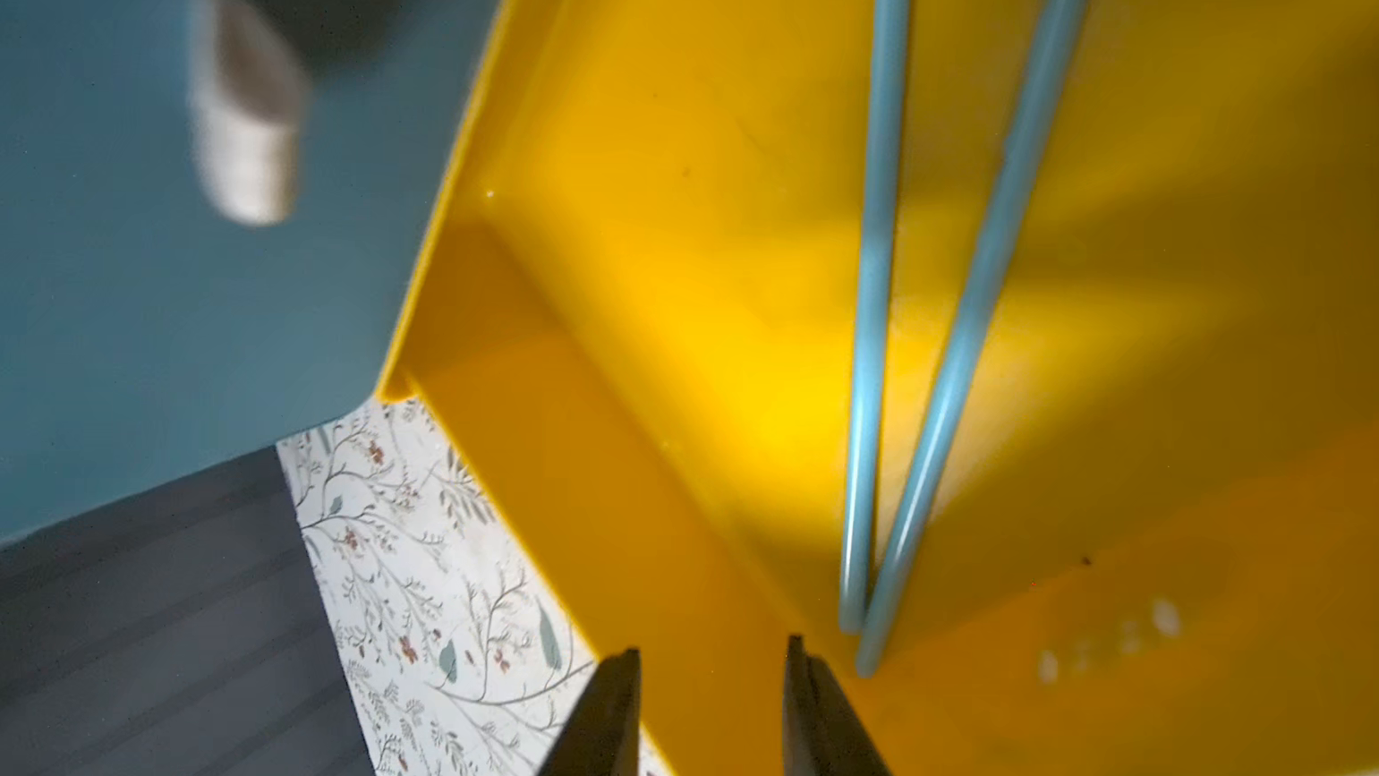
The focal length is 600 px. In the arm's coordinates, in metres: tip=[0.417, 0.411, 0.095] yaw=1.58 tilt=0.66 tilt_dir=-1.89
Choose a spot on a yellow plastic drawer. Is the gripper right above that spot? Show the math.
Yellow plastic drawer: at (1258, 570)
Going straight down, the gripper lands at: (897, 492)
Error right in the image: about 0.065 m
Error up in the image: about 0.018 m (measured parallel to the ground, though from here the point appears below the landing spot)
Image right, in the arm's axes = (cos(yaw), sin(yaw)) = (cos(1.58), sin(1.58)) = (-0.009, 1.000)
Image up, in the arm's axes = (-sin(yaw), cos(yaw)) = (-1.000, -0.009)
Move = error right * image right + error up * image up = 0.065 * (-0.009, 1.000) + 0.018 * (-1.000, -0.009) = (-0.019, 0.065) m
Target = tip + move = (0.417, 0.411) + (-0.019, 0.065) = (0.398, 0.476) m
Length of the move = sqrt((-0.019)^2 + 0.065^2) = 0.068 m
Lined up (within 0.02 m)? 0.068 >= 0.02, so no
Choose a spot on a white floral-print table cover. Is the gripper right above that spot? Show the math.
White floral-print table cover: at (459, 641)
Going straight down, the gripper lands at: (897, 492)
Error right in the image: about -0.232 m
Error up in the image: about -0.160 m
Image right, in the arm's axes = (cos(yaw), sin(yaw)) = (cos(1.58), sin(1.58)) = (-0.009, 1.000)
Image up, in the arm's axes = (-sin(yaw), cos(yaw)) = (-1.000, -0.009)
Move = error right * image right + error up * image up = -0.232 * (-0.009, 1.000) + (-0.160) * (-1.000, -0.009) = (0.162, -0.231) m
Target = tip + move = (0.417, 0.411) + (0.162, -0.231) = (0.579, 0.180) m
Length of the move = sqrt(0.162^2 + (-0.231)^2) = 0.282 m
Lined up (within 0.02 m)? 0.282 >= 0.02, so no
